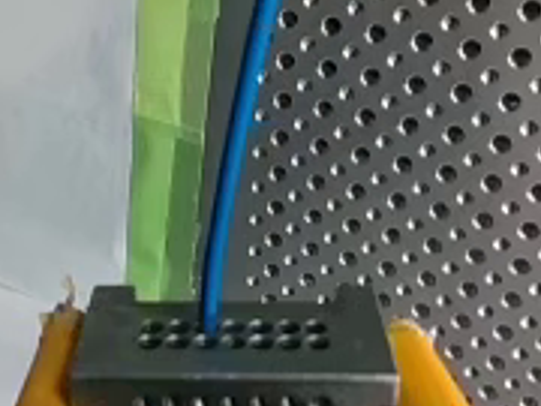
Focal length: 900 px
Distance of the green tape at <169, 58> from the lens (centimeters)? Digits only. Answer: 43.8
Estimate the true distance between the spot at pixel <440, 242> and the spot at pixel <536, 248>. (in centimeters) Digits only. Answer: 4.3
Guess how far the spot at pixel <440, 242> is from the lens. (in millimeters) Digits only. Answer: 438
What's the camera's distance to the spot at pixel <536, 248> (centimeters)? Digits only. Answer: 42.1
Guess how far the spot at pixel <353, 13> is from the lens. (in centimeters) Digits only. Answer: 39.6
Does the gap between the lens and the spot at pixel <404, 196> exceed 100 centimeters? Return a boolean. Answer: false
